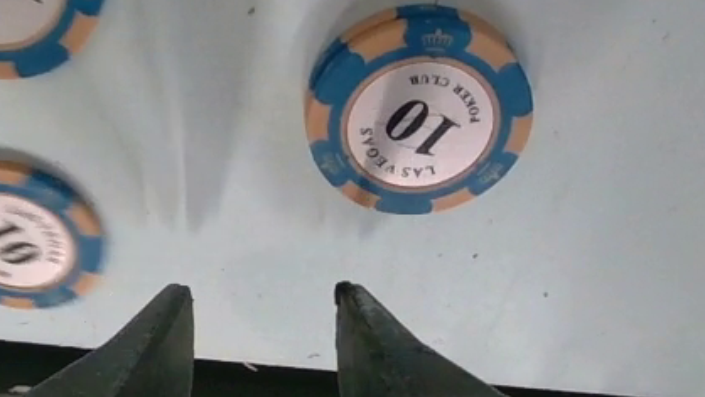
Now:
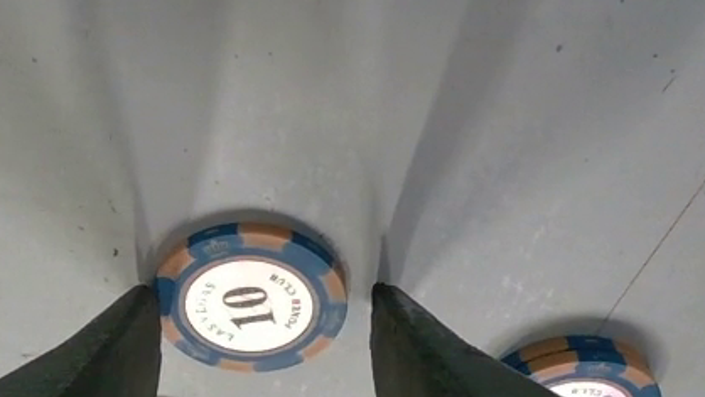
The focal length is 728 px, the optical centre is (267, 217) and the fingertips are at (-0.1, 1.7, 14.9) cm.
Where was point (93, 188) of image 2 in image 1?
out of view
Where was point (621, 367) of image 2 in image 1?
[465, 35]
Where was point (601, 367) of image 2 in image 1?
[438, 36]
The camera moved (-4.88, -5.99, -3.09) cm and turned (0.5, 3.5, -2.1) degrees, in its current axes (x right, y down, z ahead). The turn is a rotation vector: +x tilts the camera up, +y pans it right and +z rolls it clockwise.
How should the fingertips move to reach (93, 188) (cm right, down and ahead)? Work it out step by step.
In image 1: out of view, so can't triangulate
Estimated depth ≈ 13.4 cm
Right of the camera = (x - centre x) × depth / focal length = (93 - 267) × 13.4 / 728 = -3.2 cm
Down from the camera = (y - centre y) × depth / focal length = (188 - 217) × 13.4 / 728 = -0.5 cm
From the fingertips = (right, down, depth) - fingertips = (-3.2, -0.5, 13.4) - (-0.1, 1.7, 14.9) = (-3.1, -2.2, -1.5) cm
Between the fingers? no
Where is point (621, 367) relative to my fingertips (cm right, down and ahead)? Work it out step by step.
In image 1: (465, 35)
Lens distortion: small
With the camera's turn undone = (465, 35) rotated by (-0.5, -3.5, 2.1) degrees = (424, 51)
Shift in y = 51 - 367 = -316 px
Pixels from centre = 51 - 217 = -166 px
Depth = (focal length × move down - pixels from centre × move ahead) / shift = (728 × (-5.99) - (-166) × (-3.09)) / (-316) = (-4360.72 - 512.94) / (-316) = -4873.66 / (-316) = 15.4 cm
Right of the camera = (x - centre x) × depth / focal length = (621 - 267) × 15.4 / 728 = 7.5 cm
Down from the camera = (y - centre y) × depth / focal length = (367 - 217) × 15.4 / 728 = 3.2 cm
From the fingertips = (right, down, depth) - fingertips = (7.5, 3.2, 15.4) - (-0.1, 1.7, 14.9) = (7.6, 1.5, 0.5) cm
Between the fingers? no
